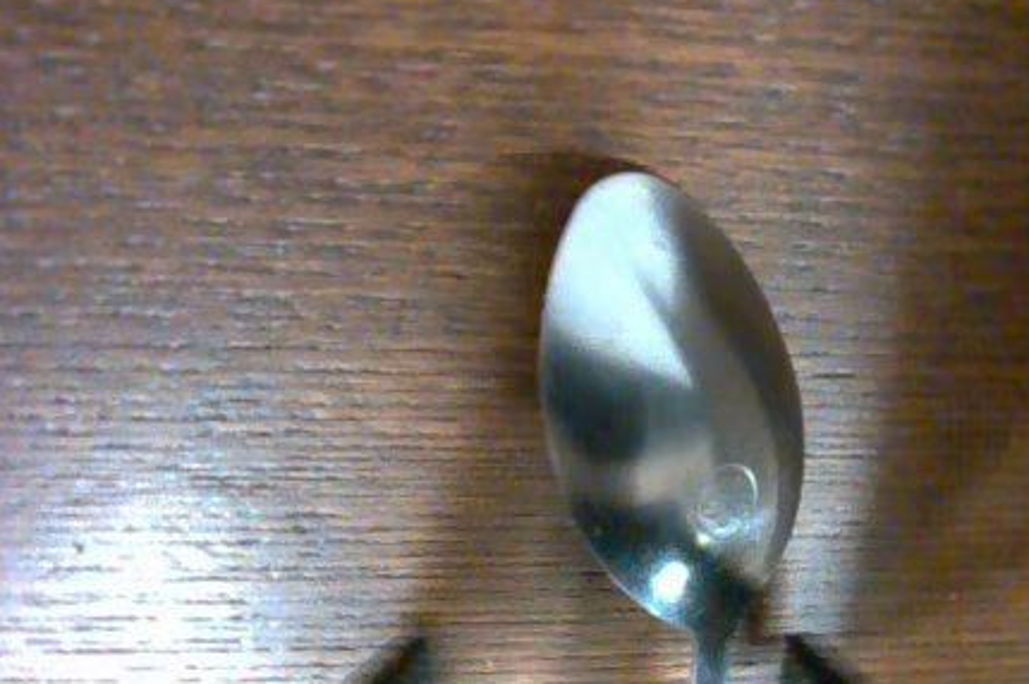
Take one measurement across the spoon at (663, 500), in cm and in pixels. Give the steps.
Actual size ≈ 2.4 cm
Edges: (578, 522), (801, 467)
Apparent size = √((801 - 578)² + (522 - 467)²) = 230 px
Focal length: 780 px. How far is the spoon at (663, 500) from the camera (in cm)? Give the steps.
Distance = focal length × actual size / apparent size = 780 × 2.4 / 230 = 8.1 cm
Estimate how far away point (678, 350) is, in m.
0.07
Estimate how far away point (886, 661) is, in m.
0.10
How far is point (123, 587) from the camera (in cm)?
9.1
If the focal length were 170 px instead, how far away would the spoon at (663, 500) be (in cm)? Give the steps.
Distance = focal length × actual size / apparent size = 170 × 2.4 / 230 = 1.8 cm
